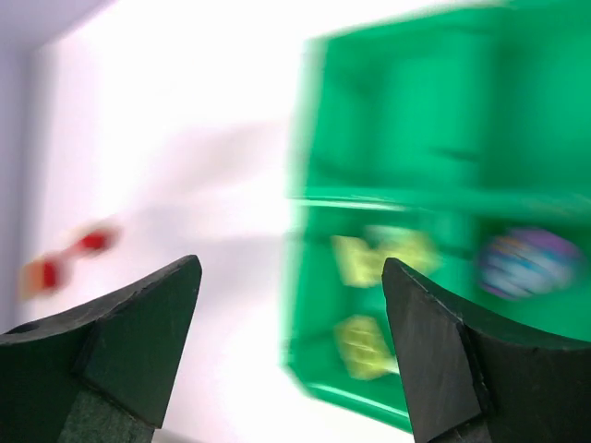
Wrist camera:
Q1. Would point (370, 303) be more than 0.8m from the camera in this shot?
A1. No.

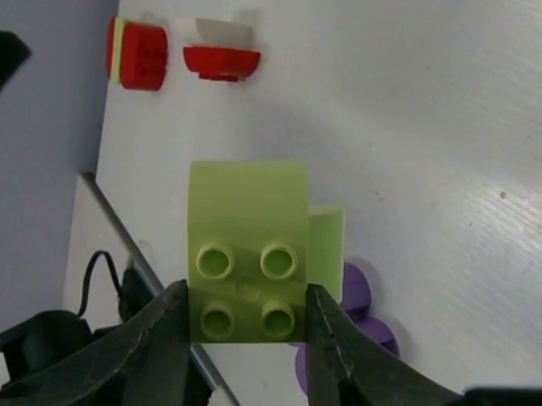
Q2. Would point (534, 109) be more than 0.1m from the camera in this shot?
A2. Yes.

